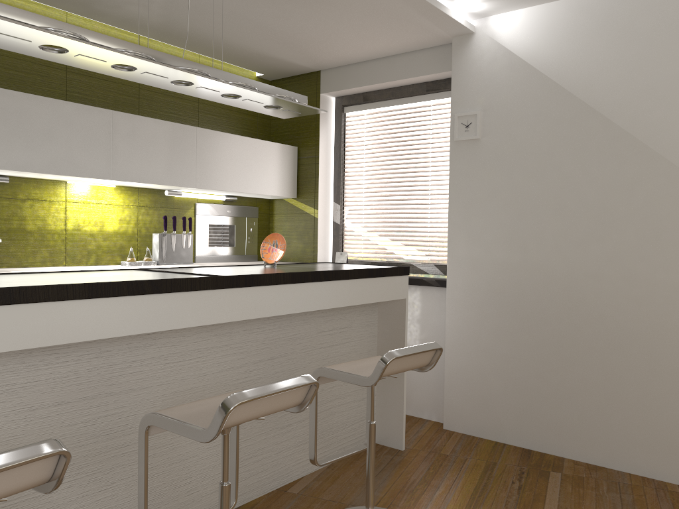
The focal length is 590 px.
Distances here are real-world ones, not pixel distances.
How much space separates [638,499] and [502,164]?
2035 millimetres

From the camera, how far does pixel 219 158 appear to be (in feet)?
14.1

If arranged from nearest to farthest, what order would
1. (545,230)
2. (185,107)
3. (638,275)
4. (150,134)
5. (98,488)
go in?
(98,488) → (638,275) → (545,230) → (150,134) → (185,107)

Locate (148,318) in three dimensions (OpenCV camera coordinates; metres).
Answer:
(-0.70, 0.24, 2.16)

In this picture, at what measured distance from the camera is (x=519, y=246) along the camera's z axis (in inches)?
146

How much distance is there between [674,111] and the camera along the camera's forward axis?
317cm

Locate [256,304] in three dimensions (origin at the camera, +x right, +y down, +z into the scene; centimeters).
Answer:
(-36, 22, 259)

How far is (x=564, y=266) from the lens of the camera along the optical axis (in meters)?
3.53

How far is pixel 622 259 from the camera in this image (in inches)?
131

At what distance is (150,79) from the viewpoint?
8.50 feet

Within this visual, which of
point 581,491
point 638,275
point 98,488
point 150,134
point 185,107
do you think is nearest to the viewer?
point 98,488

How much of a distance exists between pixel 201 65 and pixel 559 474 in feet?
9.41

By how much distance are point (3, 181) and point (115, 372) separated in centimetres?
180

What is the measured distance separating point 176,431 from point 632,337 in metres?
2.63

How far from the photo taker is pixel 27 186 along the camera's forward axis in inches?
140

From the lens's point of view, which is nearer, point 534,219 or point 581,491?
point 581,491

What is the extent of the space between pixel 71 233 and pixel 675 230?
359cm

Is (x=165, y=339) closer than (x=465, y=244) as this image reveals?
Yes

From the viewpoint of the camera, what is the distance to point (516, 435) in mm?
3723

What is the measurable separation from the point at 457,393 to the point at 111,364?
244 cm

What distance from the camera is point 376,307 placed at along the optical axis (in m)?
3.71

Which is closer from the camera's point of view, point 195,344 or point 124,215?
point 195,344

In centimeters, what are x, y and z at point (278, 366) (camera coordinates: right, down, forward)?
(-31, 58, 301)
